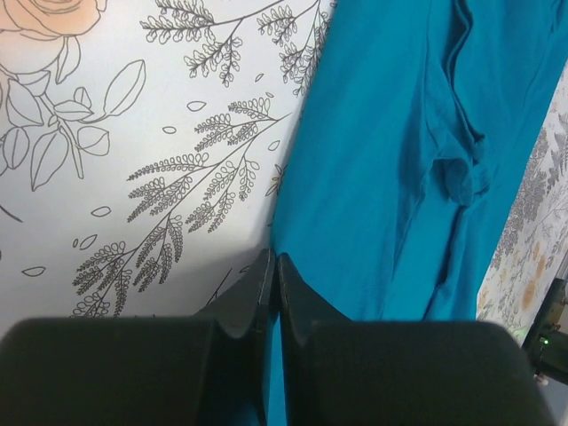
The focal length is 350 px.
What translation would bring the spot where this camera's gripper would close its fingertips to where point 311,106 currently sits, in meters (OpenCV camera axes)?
(0.016, -0.065, 0.001)

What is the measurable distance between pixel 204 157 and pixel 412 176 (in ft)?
0.411

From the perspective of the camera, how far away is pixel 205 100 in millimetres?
122

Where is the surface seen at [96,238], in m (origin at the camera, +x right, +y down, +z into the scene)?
(-0.057, 0.007, 0.108)

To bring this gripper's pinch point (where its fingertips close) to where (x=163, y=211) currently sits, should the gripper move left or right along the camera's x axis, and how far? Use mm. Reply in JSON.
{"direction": "left", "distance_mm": 38}

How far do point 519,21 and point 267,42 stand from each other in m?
0.217

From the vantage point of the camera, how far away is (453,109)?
19.8 cm

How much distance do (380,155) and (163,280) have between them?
0.409 ft

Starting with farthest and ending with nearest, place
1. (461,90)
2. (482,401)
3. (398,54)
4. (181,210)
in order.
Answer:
(461,90) → (398,54) → (181,210) → (482,401)

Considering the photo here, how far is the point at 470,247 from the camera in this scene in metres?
0.263

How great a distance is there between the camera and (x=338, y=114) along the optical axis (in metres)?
0.159

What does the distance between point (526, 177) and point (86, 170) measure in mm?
382

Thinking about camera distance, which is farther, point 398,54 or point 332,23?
point 398,54

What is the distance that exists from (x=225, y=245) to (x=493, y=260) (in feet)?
0.946

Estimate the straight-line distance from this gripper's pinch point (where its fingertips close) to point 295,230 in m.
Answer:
0.016

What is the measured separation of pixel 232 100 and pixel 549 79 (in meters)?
0.307

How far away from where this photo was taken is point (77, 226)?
0.104 m

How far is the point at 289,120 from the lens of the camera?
0.146 meters

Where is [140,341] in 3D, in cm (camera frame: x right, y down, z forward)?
(-1.2, 1.1, 3.1)

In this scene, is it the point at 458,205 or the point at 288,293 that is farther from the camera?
the point at 458,205

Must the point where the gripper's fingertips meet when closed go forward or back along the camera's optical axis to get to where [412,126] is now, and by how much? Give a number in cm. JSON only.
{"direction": "forward", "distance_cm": 4.3}

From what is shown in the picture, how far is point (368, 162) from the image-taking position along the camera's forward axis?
0.179 m

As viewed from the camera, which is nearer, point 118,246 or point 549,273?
point 118,246

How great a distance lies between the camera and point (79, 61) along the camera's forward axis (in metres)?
0.097

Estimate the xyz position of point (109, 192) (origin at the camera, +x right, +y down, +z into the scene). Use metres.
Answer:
(-0.052, -0.008, 0.108)

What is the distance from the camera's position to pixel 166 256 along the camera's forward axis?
0.123 meters

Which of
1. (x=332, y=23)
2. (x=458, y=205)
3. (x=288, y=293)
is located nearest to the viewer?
(x=288, y=293)
